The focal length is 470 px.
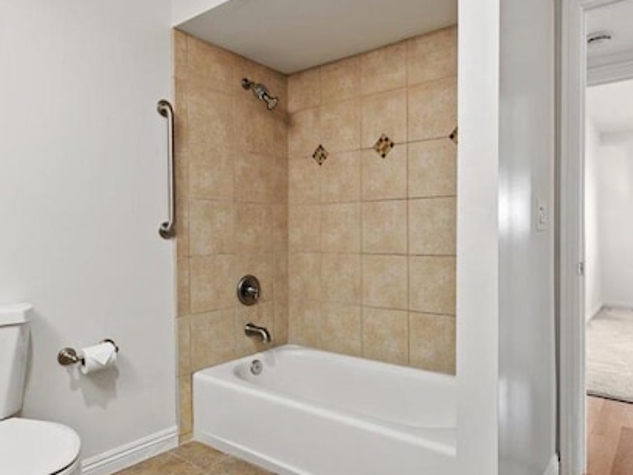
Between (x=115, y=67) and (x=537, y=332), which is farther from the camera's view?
(x=115, y=67)

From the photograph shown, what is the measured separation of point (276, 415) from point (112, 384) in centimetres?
74

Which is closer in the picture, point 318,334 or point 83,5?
point 83,5

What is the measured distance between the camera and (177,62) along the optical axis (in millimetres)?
2303

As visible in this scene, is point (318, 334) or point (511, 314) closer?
point (511, 314)

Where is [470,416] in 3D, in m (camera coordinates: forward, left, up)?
(1.35, -0.45, -0.52)

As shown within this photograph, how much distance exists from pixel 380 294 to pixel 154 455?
4.39 feet

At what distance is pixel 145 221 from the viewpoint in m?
2.19

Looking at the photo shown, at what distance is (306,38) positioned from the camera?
2.36m

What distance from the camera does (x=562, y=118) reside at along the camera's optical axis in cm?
189

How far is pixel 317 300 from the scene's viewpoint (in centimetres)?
280

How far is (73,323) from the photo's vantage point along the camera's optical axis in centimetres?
197

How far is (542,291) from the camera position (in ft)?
5.79

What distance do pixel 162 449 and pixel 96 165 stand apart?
4.40 ft

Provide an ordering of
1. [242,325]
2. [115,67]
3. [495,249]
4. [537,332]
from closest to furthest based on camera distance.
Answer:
1. [495,249]
2. [537,332]
3. [115,67]
4. [242,325]

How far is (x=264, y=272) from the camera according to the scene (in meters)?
2.76

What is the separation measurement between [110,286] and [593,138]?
19.2 ft

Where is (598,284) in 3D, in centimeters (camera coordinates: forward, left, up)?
(589, -365, -61)

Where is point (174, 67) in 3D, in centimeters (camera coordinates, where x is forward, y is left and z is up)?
(230, 68, 82)

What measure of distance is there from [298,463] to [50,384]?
40.6 inches

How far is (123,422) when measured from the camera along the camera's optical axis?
7.02ft

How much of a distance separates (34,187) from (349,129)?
1.53 metres

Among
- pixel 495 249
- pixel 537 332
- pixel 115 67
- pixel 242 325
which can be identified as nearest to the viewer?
pixel 495 249
